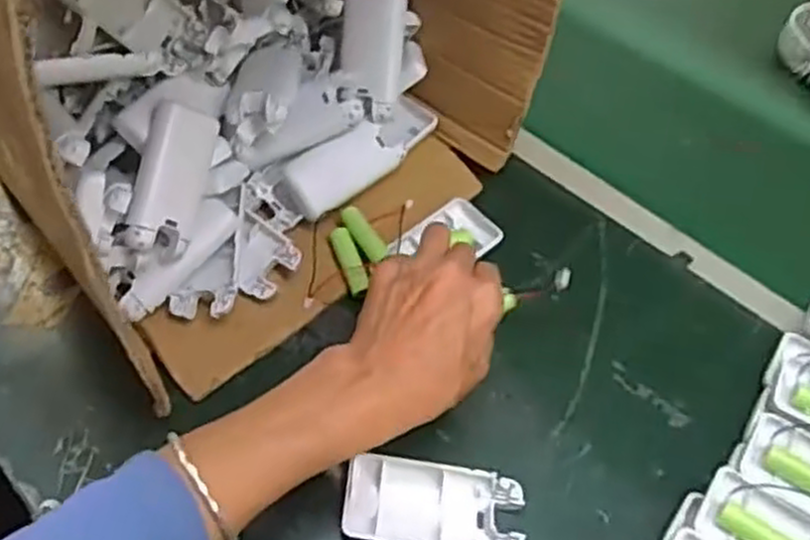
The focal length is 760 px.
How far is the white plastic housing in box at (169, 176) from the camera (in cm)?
46.8
